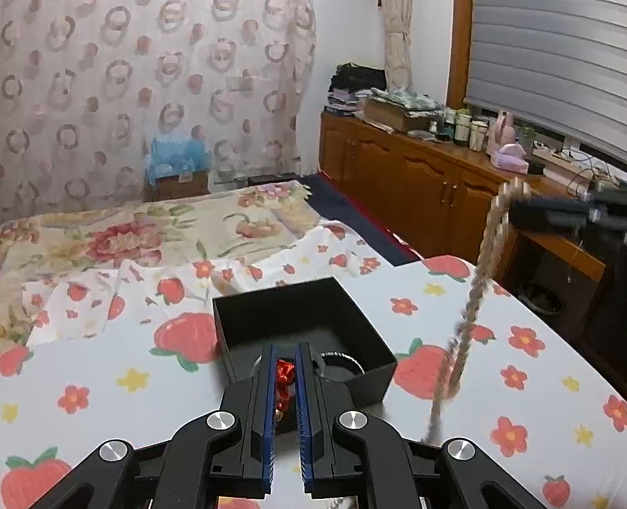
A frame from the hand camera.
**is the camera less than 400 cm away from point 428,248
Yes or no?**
yes

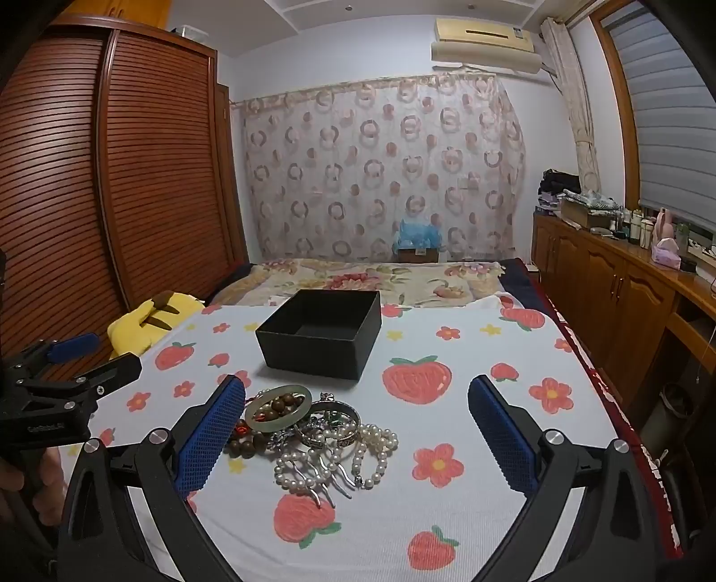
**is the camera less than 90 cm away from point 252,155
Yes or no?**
no

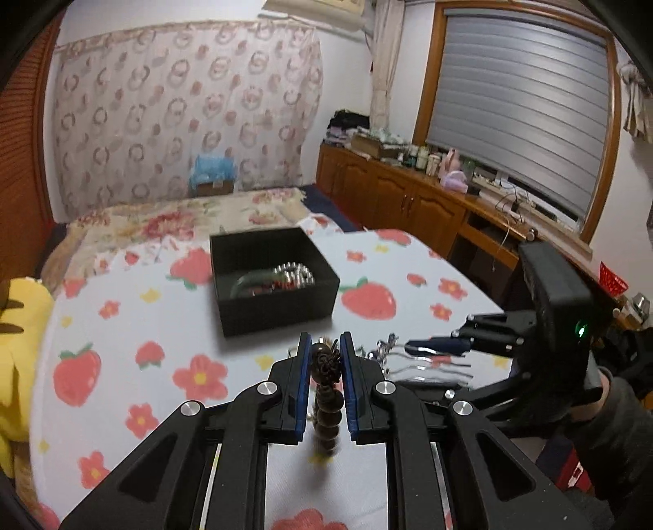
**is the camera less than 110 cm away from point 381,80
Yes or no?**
no

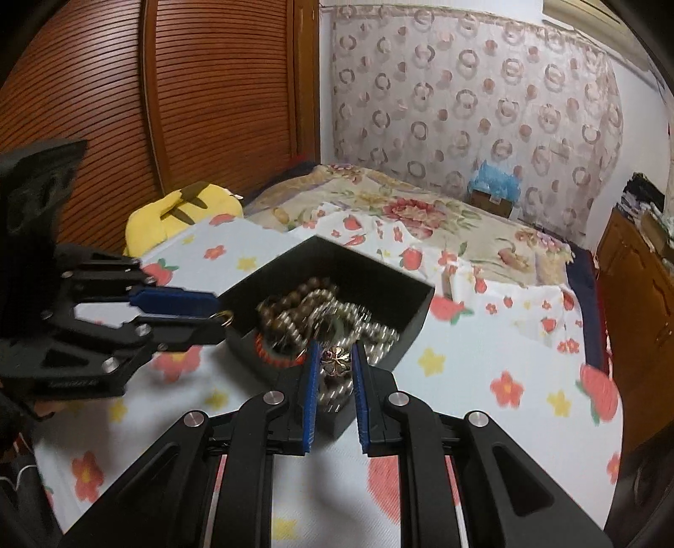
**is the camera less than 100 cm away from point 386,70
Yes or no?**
no

